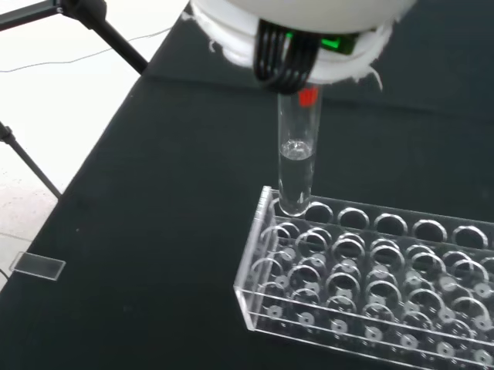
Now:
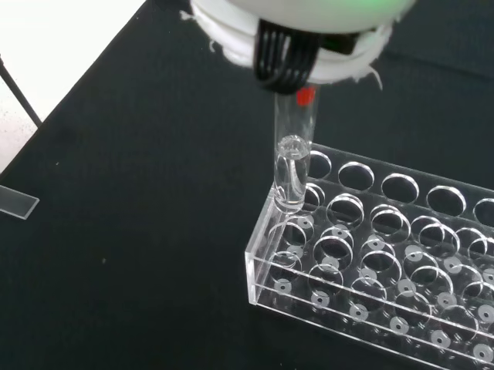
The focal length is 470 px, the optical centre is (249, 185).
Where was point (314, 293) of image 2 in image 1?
[301, 315]
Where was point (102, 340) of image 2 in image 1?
out of view
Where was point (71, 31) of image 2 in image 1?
[74, 99]
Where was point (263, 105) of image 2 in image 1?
[246, 159]
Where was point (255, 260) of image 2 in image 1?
[244, 292]
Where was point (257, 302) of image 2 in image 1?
[255, 328]
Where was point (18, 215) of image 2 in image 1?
[49, 277]
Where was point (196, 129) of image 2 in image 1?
[191, 186]
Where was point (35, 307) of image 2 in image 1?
[70, 353]
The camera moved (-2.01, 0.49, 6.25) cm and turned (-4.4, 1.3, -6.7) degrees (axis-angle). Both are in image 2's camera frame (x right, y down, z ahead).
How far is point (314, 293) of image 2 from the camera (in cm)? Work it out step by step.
In image 1: (301, 315)
Lens distortion: small
With the camera's turn undone = (301, 315) rotated by (4.4, -1.3, 6.7) degrees = (276, 281)
Parallax in x = 276 − 314 = -38 px
Pixels from centre = 276 − 249 = 27 px
Depth = (focal length × move right − pixels from centre × move ahead) / parallax = (470 × (-2.01) − 27 × 6.25) / (-38) = (-944.7 − 168.75) / (-38) = -1113.45 / (-38) = 29.3 cm
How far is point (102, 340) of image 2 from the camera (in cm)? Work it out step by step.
In image 1: out of view, so can't triangulate
Depth by eye ≈ 28.5 cm
